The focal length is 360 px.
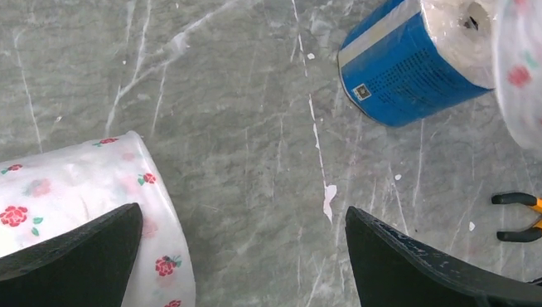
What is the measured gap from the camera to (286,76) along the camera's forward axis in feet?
1.058

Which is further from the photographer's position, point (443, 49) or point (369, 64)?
point (369, 64)

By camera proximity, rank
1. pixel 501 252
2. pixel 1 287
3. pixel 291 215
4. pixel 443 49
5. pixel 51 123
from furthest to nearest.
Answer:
pixel 501 252 → pixel 291 215 → pixel 443 49 → pixel 51 123 → pixel 1 287

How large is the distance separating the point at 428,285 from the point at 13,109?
260 millimetres

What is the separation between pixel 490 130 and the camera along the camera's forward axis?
1.390 ft

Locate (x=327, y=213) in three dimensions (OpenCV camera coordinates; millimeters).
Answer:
(49, 52, 311)

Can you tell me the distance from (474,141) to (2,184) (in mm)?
431

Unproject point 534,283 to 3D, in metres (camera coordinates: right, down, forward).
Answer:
(0.295, 0.146, 0.402)

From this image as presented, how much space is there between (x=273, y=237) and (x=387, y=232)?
18.2 cm

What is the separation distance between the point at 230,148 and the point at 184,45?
0.091 metres

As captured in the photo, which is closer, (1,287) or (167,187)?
(1,287)

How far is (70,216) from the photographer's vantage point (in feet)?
0.460

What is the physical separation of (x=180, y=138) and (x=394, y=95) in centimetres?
18.1

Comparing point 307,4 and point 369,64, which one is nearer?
point 369,64

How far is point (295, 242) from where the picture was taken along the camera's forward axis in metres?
0.293

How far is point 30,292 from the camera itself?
7.2 centimetres

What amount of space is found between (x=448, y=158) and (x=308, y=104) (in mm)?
173

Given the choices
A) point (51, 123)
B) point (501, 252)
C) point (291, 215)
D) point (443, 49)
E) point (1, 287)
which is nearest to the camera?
point (1, 287)

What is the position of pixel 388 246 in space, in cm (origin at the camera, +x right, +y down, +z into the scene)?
(3.4, 2.7, 10.4)

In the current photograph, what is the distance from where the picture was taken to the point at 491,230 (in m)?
0.391

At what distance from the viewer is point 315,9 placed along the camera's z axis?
1.157ft

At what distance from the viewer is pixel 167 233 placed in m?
0.152

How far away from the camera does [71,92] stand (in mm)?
246
